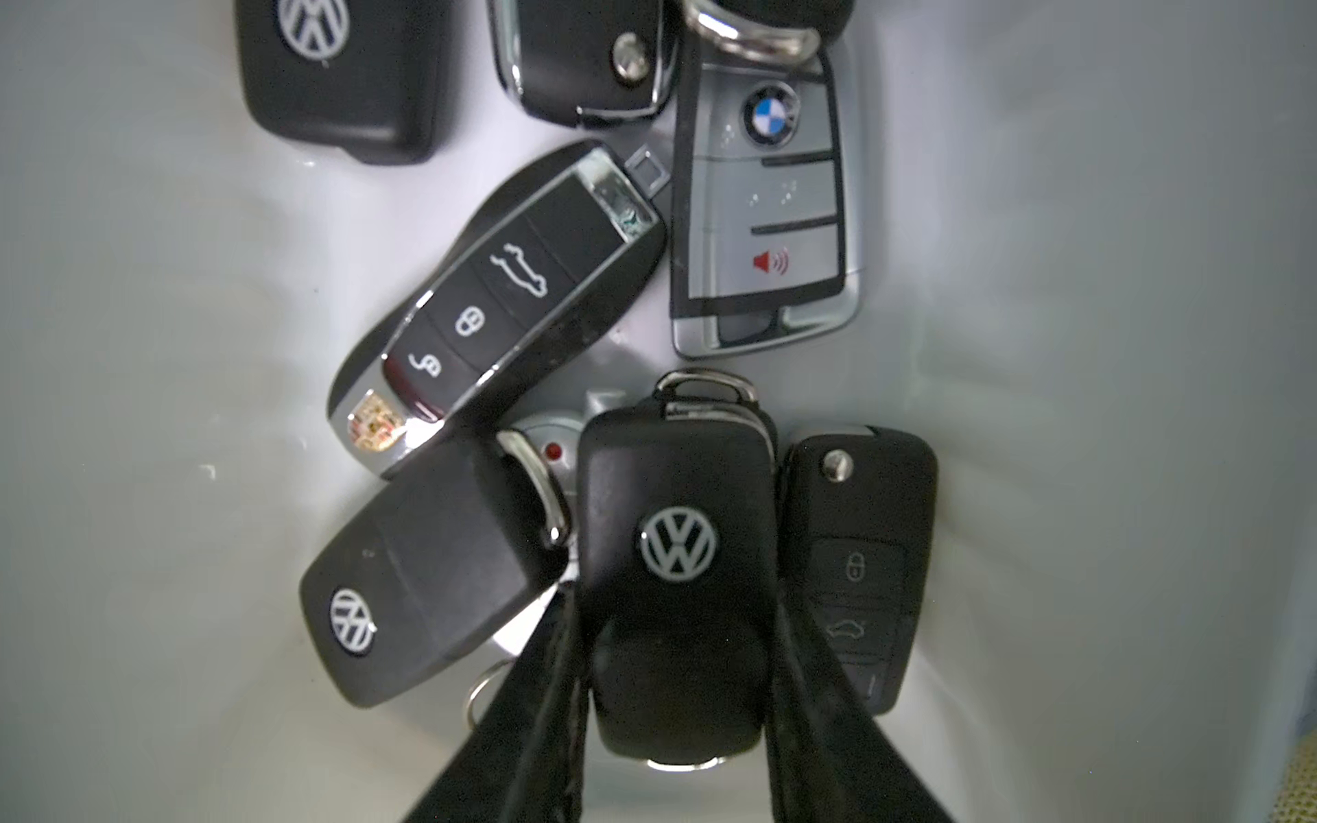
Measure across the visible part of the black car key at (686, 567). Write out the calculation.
Physical size ≈ 3.5 cm
Edges: (580, 568), (775, 567)
Size in the image = √((775 − 580)² + (568 − 567)²) = 195 px
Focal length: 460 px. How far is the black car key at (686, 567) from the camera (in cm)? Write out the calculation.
Distance = focal length × physical size / size in the image = 460 × 3.5 / 195 = 8.3 cm
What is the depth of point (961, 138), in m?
0.105
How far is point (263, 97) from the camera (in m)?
0.086
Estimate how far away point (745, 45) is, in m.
0.088
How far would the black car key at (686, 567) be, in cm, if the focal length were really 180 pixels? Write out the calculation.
Distance = focal length × physical size / size in the image = 180 × 3.5 / 195 = 3.2 cm
